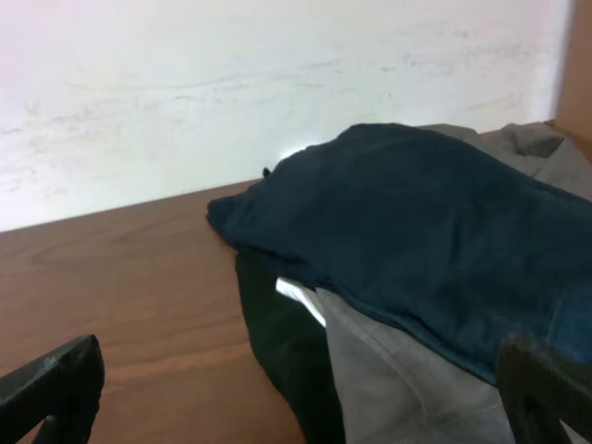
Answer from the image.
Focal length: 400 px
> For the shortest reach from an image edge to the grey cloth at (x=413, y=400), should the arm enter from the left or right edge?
right
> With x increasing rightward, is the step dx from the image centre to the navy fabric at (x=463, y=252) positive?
yes
